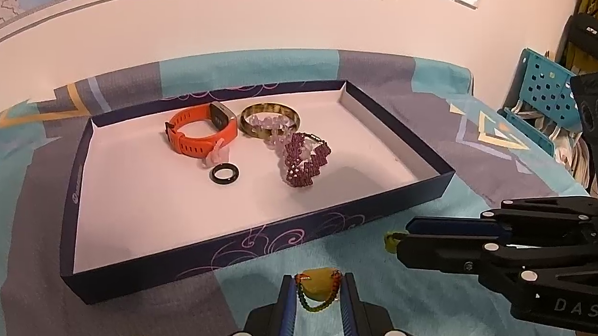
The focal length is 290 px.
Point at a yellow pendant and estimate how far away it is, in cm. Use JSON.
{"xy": [314, 283], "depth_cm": 12.3}
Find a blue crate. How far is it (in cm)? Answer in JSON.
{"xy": [545, 89], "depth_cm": 61.5}
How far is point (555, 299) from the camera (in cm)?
7.9
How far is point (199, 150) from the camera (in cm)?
22.8
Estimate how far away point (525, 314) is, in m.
0.088
